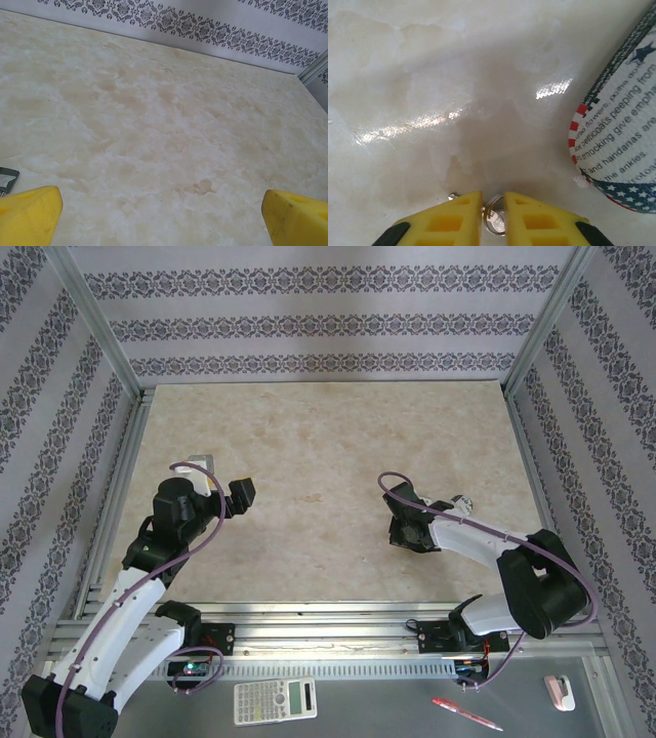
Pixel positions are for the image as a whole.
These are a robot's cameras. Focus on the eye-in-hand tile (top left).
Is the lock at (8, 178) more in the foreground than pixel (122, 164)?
Yes
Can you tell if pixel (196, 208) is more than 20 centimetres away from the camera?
Yes
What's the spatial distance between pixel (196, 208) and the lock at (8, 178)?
About 27.1 centimetres
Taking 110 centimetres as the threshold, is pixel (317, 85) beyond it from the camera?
No
